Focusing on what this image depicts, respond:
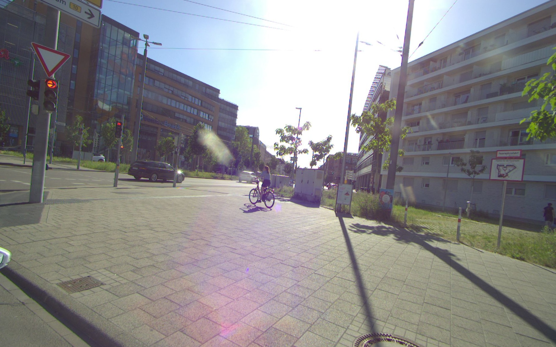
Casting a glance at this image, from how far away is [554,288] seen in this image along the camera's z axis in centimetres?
480

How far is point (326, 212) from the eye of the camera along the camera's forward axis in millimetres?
12442

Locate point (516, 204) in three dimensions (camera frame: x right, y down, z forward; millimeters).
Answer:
(24978, 2394, 30069)

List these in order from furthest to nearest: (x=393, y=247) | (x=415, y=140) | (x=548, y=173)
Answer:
(x=415, y=140)
(x=548, y=173)
(x=393, y=247)

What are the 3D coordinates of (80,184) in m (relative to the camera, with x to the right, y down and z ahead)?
(-9.83, 0.13, 14.15)

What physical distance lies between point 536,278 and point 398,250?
7.83 feet

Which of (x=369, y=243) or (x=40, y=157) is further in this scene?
(x=40, y=157)

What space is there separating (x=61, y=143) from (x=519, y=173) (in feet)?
237

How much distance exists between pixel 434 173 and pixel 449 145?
4200mm

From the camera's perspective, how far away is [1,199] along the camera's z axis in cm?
781

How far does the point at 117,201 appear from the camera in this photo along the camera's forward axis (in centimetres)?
934

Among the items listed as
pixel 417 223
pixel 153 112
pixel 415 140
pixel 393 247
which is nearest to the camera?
pixel 393 247

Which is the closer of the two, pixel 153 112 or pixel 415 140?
pixel 415 140

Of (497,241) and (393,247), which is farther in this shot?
(497,241)

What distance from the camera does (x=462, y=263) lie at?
575 centimetres

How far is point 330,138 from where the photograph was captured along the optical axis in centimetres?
3106

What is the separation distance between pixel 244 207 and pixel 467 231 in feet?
29.2

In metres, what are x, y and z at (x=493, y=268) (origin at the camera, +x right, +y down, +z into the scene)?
(4.26, 1.67, 5.70)

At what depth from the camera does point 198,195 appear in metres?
13.9

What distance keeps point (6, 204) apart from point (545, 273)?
486 inches

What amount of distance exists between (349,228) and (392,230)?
158 cm

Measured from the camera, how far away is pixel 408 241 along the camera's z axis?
300 inches

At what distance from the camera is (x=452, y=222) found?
578 inches
